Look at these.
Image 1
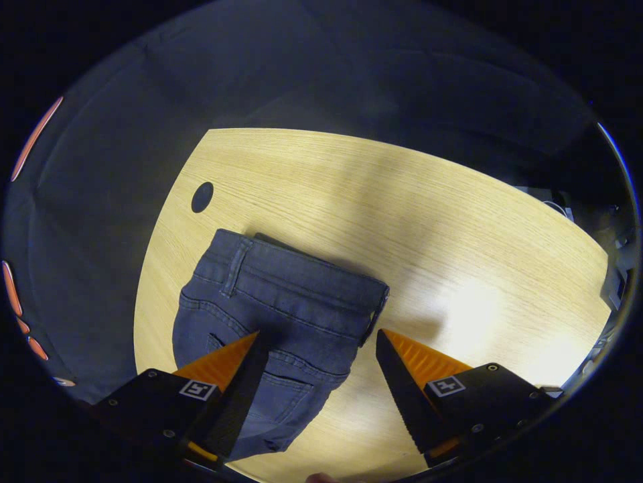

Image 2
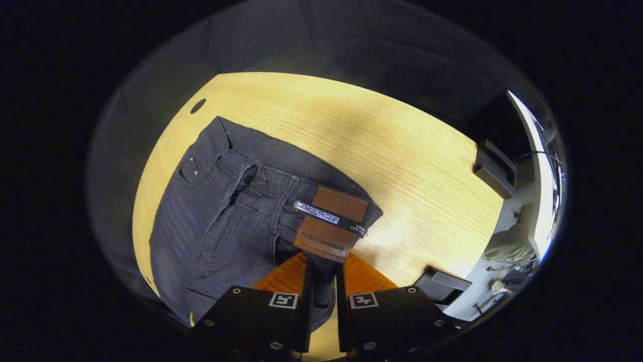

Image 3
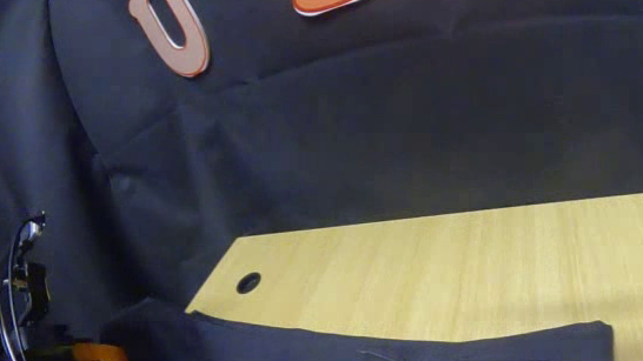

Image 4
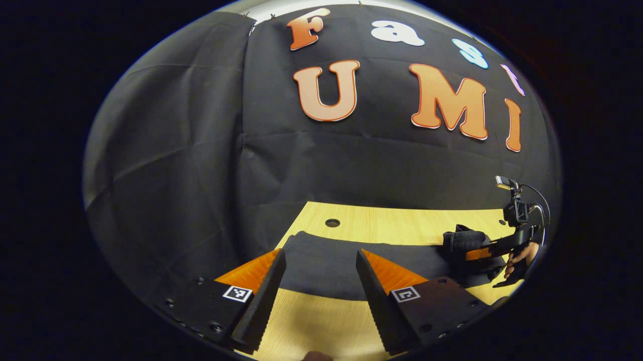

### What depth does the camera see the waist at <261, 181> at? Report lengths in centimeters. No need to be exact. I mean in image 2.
~16 centimeters

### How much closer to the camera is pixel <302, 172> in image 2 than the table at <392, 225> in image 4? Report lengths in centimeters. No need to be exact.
37 centimeters

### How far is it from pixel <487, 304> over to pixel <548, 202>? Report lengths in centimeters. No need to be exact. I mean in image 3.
~21 centimeters

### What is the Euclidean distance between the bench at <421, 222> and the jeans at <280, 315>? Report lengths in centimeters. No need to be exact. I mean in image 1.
~15 centimeters

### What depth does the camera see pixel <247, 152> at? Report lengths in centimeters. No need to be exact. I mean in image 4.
~72 centimeters

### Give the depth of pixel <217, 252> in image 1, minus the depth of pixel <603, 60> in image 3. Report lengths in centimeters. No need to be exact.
-14 centimeters

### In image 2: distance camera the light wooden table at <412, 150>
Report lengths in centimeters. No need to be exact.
~16 centimeters

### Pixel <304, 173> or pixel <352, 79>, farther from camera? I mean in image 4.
pixel <304, 173>

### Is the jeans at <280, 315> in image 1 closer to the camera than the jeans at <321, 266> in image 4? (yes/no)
yes

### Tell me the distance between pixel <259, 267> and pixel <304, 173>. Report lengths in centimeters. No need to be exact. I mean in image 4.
~62 centimeters

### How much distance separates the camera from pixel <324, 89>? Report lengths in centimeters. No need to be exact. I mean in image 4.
~53 centimeters

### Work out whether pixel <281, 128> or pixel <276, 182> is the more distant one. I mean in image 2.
pixel <281, 128>

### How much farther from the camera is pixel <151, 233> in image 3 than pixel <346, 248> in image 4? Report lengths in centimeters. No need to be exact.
60 centimeters

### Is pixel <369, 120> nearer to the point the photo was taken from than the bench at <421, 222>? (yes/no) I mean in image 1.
no

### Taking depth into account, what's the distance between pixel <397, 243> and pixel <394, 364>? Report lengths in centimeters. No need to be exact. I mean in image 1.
~12 centimeters

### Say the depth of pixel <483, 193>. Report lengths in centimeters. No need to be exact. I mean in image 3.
~53 centimeters

